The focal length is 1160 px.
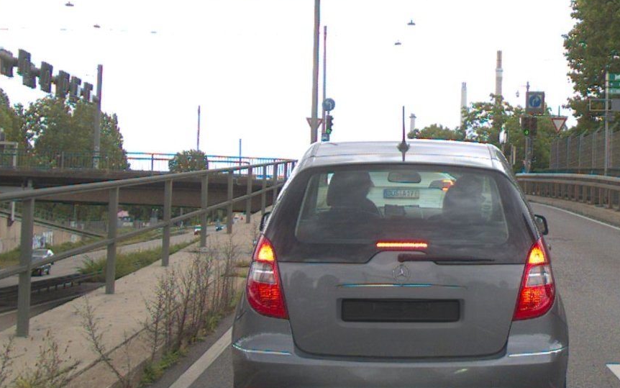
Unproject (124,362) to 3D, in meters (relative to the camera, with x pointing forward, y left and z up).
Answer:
(7.75, 1.19, -1.03)

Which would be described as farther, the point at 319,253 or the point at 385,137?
the point at 385,137

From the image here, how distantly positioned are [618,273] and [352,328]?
32.0 ft

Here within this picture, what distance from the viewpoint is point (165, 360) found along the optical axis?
8.24 meters

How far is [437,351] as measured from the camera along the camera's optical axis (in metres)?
5.67

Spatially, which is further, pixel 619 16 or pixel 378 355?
pixel 619 16

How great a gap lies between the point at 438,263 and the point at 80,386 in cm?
213

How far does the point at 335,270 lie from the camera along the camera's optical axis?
5745 millimetres

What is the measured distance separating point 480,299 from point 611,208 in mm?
24586

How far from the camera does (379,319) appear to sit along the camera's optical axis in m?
5.68

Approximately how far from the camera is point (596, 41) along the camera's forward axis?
133 feet

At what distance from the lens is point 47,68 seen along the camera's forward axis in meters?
65.7

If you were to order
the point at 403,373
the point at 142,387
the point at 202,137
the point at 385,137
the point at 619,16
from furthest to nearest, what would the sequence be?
the point at 202,137
the point at 619,16
the point at 142,387
the point at 385,137
the point at 403,373

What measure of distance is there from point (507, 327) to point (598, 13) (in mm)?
31459

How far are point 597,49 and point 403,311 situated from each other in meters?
36.7

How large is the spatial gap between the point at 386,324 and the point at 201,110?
51.5 meters

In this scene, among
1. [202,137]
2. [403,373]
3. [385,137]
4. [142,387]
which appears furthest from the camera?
[202,137]

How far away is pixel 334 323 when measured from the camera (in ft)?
18.8

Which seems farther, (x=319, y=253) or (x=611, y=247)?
(x=611, y=247)

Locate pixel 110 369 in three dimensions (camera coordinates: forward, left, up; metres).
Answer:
(7.61, 1.25, -1.05)

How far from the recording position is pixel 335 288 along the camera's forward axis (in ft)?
18.9

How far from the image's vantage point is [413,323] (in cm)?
570

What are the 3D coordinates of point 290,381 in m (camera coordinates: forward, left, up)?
(5.72, 0.09, -0.87)
